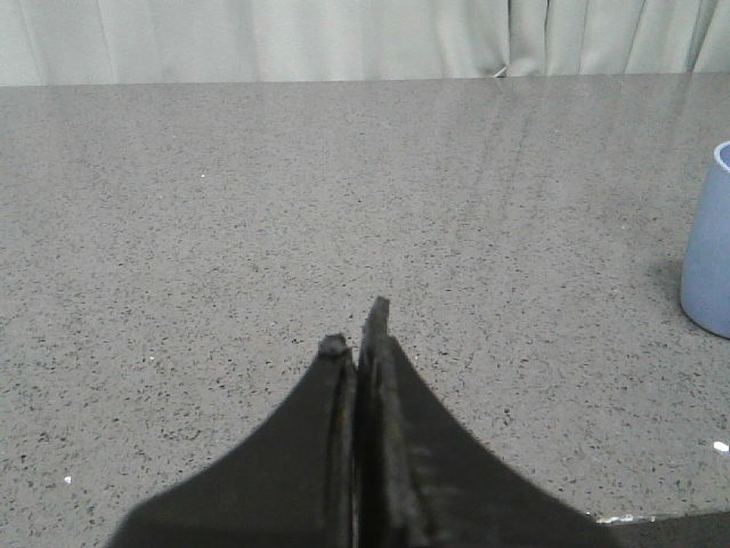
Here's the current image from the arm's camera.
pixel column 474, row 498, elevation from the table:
18 cm.
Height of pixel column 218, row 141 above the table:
0 cm.
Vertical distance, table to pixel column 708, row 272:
4 cm.
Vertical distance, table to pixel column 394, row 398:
17 cm.
